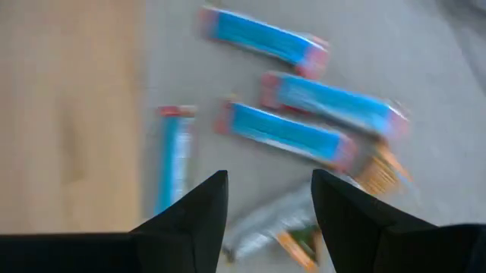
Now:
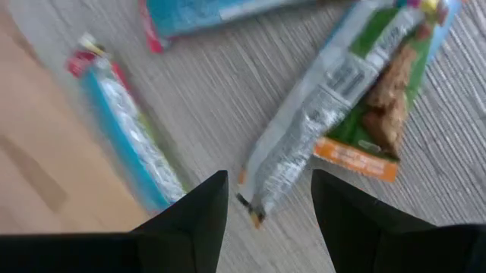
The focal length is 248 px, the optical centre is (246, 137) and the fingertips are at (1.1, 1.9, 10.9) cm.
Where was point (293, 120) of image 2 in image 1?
[275, 212]
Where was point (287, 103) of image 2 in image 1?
[276, 202]
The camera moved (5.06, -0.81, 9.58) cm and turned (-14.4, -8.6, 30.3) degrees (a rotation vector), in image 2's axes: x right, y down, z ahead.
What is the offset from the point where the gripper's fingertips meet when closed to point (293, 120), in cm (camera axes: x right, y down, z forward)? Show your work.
Same point in image 1: (275, 212)
Lens distortion: small
Without the rotation = (275, 212) rotated by (14.4, 8.6, -30.3) degrees = (329, 117)
Disparity in x = 329 - 293 = 36 px
Pixels from centre = 329 - 246 = 83 px
Depth = (focal length × move right - pixels from centre × move ahead) / disparity = (248 × 5.06 - 83 × 9.58) / 36 = (1254.88 - 795.14) / 36 = 459.74 / 36 = 12.8 cm
Right of the camera = (x - centre x) × depth / focal length = (293 - 246) × 12.8 / 248 = 2.4 cm
Down from the camera = (y - centre y) × depth / focal length = (120 - 137) × 12.8 / 248 = -0.9 cm
From the fingertips = (right, down, depth) - fingertips = (2.4, -0.9, 12.8) - (1.1, 1.9, 10.9) = (1.3, -2.8, 1.9) cm
Would closing now pinch that exact spot? no
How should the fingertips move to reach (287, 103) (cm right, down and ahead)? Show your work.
Same point in image 1: (276, 202)
Lens distortion: small
Without the rotation = (276, 202) rotated by (14.4, 8.6, -30.3) degrees = (325, 108)
Disparity in x = 325 - 287 = 38 px
Pixels from centre = 325 - 246 = 79 px
Depth = (focal length × move right - pixels from centre × move ahead) / disparity = (248 × 5.06 - 79 × 9.58) / 38 = (1254.88 - 756.82) / 38 = 498.06 / 38 = 13.1 cm
Right of the camera = (x - centre x) × depth / focal length = (287 - 246) × 13.1 / 248 = 2.2 cm
Down from the camera = (y - centre y) × depth / focal length = (103 - 137) × 13.1 / 248 = -1.8 cm
From the fingertips = (right, down, depth) - fingertips = (2.2, -1.8, 13.1) - (1.1, 1.9, 10.9) = (1.1, -3.7, 2.2) cm
Would closing now pinch that exact spot? no
